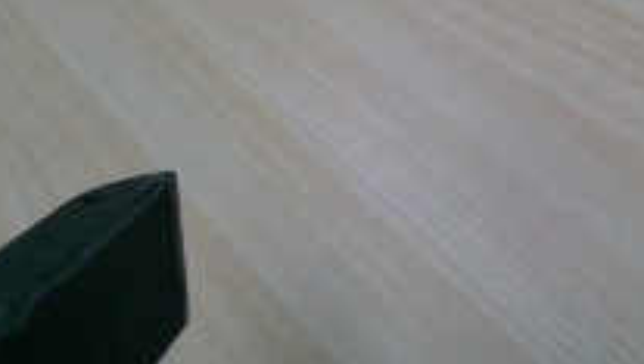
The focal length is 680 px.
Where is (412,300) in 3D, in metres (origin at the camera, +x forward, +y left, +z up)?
(0.137, -0.019, -0.024)

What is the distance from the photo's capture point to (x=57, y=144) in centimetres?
17.9

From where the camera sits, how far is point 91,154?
6.90 inches

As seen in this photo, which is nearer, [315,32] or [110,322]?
[110,322]

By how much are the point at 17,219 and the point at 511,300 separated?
11.2 centimetres

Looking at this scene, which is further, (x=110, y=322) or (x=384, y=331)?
(x=384, y=331)

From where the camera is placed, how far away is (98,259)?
0.07 metres

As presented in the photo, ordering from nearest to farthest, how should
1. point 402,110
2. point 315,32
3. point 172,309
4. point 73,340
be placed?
point 73,340
point 172,309
point 402,110
point 315,32

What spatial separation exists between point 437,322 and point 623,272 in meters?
0.04

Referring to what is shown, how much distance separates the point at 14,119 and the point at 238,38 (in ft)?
0.19

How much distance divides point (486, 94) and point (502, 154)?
0.02m

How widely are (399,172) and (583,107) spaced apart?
0.156ft

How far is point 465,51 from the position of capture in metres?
0.17

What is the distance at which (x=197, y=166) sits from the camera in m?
0.17

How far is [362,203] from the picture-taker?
152 millimetres

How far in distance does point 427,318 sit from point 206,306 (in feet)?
0.15

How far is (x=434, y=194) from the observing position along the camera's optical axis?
150 mm

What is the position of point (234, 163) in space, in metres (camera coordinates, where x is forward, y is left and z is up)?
(0.166, 0.020, 0.005)

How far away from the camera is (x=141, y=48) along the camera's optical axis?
0.19m

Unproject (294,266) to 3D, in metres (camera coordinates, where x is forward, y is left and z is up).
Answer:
(0.147, 0.005, -0.018)

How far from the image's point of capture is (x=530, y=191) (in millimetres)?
145

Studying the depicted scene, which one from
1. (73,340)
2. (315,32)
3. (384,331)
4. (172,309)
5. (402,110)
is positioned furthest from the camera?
(315,32)

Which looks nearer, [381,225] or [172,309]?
[172,309]
